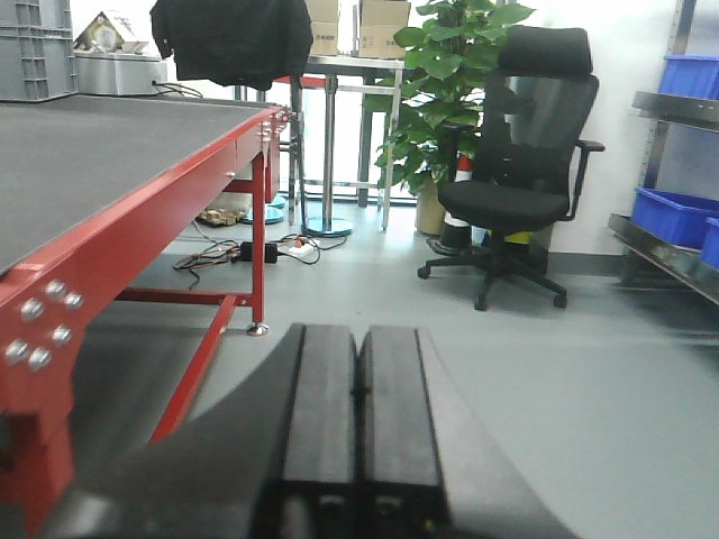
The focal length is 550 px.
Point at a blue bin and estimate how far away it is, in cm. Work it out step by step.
Pixel: (690, 73)
Endpoints: (689, 55), (689, 96)
Size in the image = 96 - 55 = 41 px
Real size: about 15.9 cm
Distance = focal length * real size / size in the image = 550 * 15.9 / 41 = 213.3 cm
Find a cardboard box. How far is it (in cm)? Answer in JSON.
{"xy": [322, 30], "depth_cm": 290.8}
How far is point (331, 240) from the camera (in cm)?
304.7
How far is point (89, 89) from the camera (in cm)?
211.9
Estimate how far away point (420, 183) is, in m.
3.024
